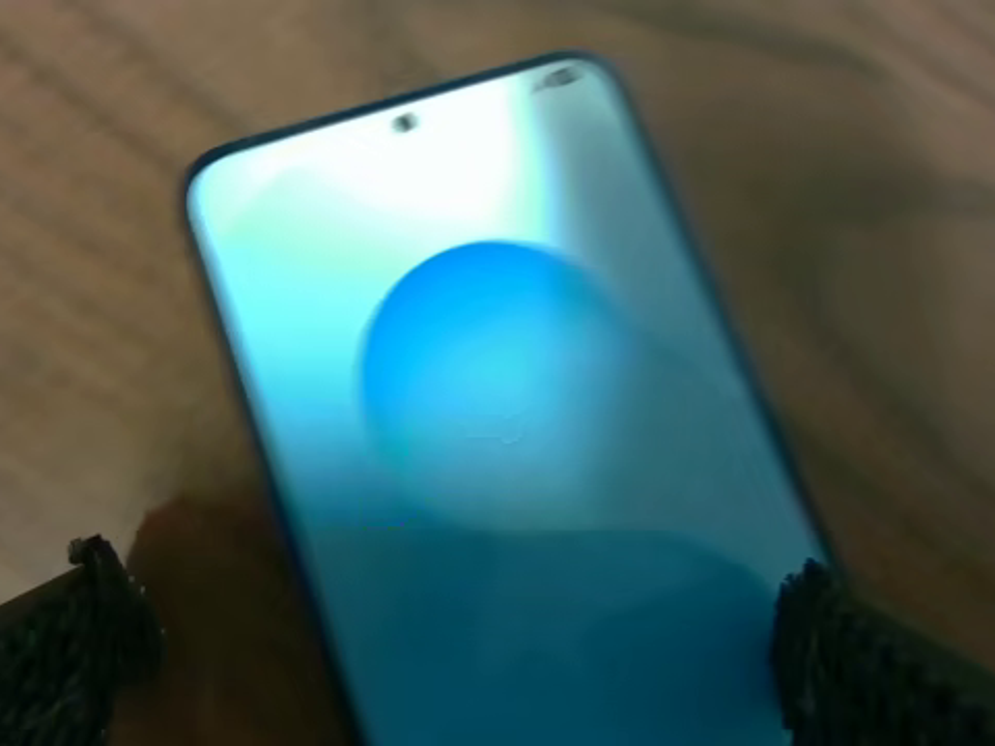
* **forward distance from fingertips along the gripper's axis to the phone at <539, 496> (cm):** 1
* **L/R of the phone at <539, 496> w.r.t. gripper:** right
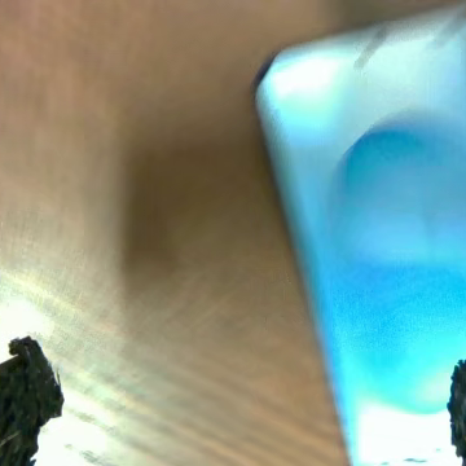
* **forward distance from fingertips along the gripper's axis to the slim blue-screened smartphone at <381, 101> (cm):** 7
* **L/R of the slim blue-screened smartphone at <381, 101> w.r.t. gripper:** right
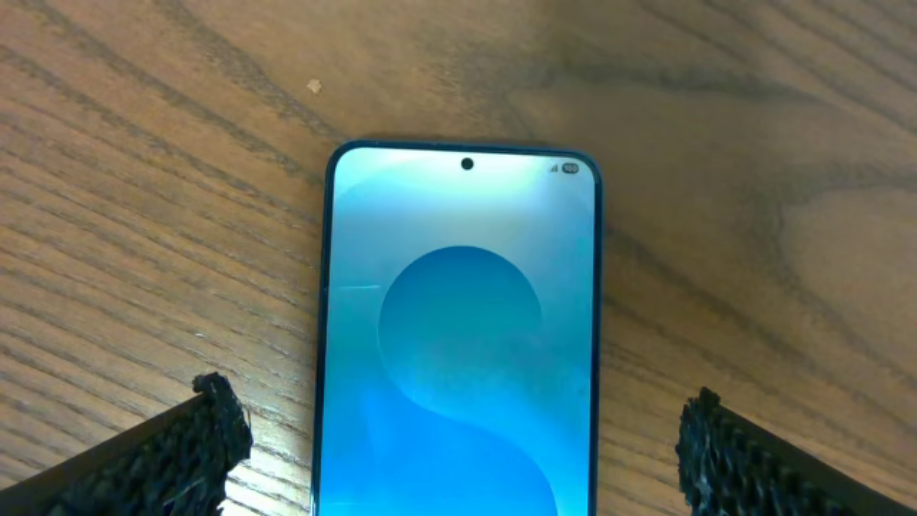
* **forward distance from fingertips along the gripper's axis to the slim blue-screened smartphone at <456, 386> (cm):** 3
